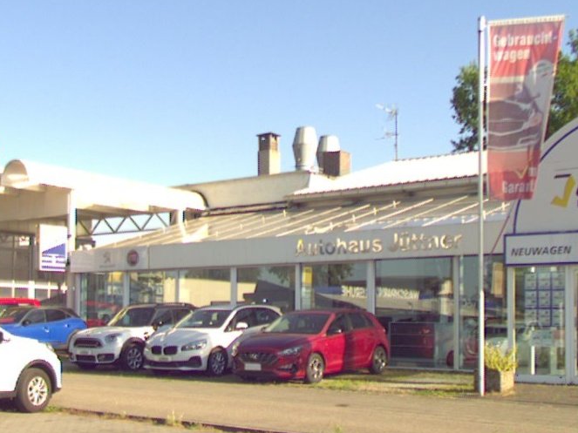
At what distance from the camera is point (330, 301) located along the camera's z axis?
29673 millimetres

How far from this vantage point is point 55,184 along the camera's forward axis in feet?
89.8

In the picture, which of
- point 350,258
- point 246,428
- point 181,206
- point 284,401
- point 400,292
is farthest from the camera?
point 181,206

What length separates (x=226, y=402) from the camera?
15034 mm

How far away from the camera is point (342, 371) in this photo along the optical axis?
59.7 feet

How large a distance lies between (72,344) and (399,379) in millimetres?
7727

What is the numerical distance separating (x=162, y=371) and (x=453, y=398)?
6410mm

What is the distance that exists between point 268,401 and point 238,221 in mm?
16720

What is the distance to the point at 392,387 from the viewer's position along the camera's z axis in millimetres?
18090

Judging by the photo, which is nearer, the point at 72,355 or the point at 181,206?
the point at 72,355

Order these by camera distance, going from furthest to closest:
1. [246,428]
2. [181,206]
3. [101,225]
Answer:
1. [101,225]
2. [181,206]
3. [246,428]

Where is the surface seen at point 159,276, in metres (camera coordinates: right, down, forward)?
(-3.84, 1.71, 25.47)

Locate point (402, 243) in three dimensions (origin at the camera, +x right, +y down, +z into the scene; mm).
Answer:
(2598, 636, 20918)

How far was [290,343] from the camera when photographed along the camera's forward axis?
57.3ft

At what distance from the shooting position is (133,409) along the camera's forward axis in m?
13.9

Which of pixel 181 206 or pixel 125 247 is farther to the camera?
pixel 181 206

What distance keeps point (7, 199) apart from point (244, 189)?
8762mm

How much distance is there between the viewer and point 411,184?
93.4 ft

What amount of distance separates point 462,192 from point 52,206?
1310 cm

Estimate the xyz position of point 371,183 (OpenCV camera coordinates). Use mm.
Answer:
(2792, -1090, 31265)

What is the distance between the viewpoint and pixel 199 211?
3315 cm

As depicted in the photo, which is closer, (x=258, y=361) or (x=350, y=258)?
(x=258, y=361)

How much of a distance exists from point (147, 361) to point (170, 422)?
6.68m
